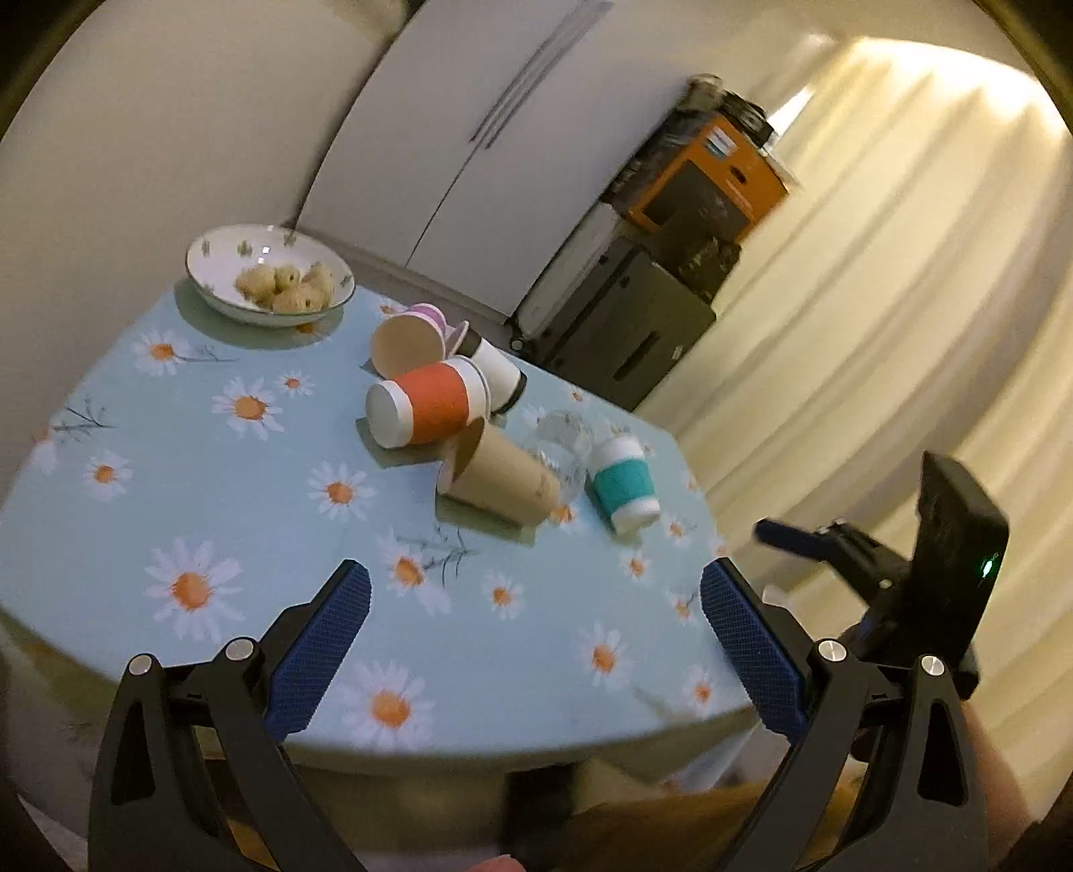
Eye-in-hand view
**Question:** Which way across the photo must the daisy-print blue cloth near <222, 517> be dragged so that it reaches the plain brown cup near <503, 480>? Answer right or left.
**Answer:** right

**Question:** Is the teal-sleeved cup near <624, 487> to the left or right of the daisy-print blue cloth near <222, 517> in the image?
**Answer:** right

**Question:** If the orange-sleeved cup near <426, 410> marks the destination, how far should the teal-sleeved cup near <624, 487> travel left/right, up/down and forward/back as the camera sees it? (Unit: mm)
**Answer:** left: 181 millimetres, then up: 72 millimetres, then back: 114 millimetres

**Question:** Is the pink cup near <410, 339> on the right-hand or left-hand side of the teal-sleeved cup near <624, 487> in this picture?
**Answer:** left

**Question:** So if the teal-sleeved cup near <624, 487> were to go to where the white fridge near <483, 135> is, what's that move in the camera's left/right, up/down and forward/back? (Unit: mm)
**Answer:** left: 291 millimetres, then up: 1175 millimetres, then forward: 743 millimetres

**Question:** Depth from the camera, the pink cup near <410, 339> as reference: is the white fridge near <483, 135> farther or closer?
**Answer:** farther

